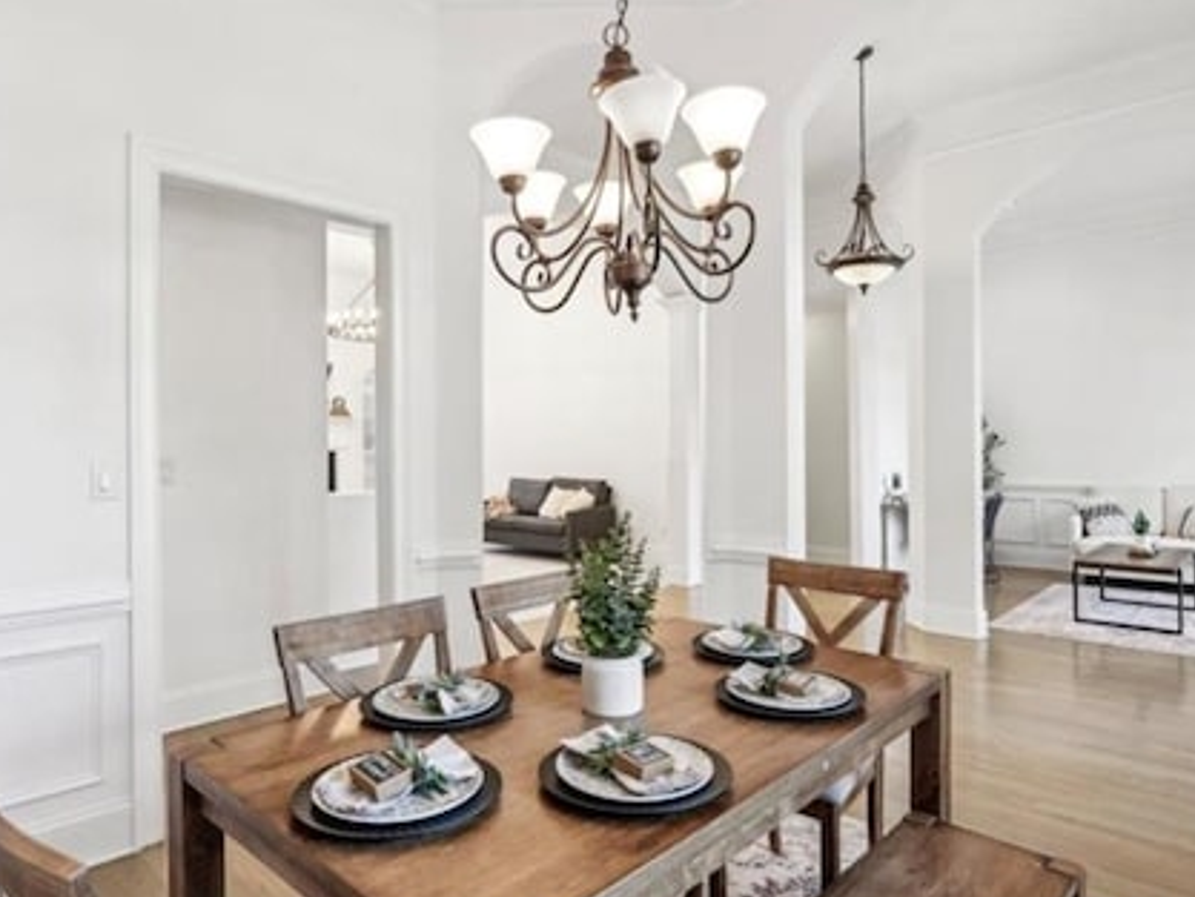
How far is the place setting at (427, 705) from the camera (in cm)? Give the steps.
Edge pixels: (359, 708), (512, 696)
Actual size: about 33.0 cm
Apparent size = sqrt((512 - 359)^2 + (708 - 696)^2) = 153 px
Focal length: about 800 px
Depth = focal length * actual size / apparent size = 800 * 33.0 / 153 = 172.5 cm
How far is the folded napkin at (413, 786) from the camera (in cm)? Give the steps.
Edge pixels: (310, 799), (484, 770)
Actual size: about 29.6 cm
Apparent size = sqrt((484 - 310)^2 + (799 - 770)^2) = 176 px
Depth = focal length * actual size / apparent size = 800 * 29.6 / 176 = 134.5 cm
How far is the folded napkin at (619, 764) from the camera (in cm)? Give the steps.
Edge pixels: (561, 742), (693, 777)
Actual size: about 23.7 cm
Apparent size = sqrt((693 - 561)^2 + (777 - 742)^2) = 137 px
Depth = focal length * actual size / apparent size = 800 * 23.7 / 137 = 138.4 cm
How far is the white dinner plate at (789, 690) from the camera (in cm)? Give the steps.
Edge pixels: (717, 686), (862, 699)
Actual size: about 31.3 cm
Apparent size = sqrt((862 - 717)^2 + (699 - 686)^2) = 146 px
Depth = focal length * actual size / apparent size = 800 * 31.3 / 146 = 171.5 cm
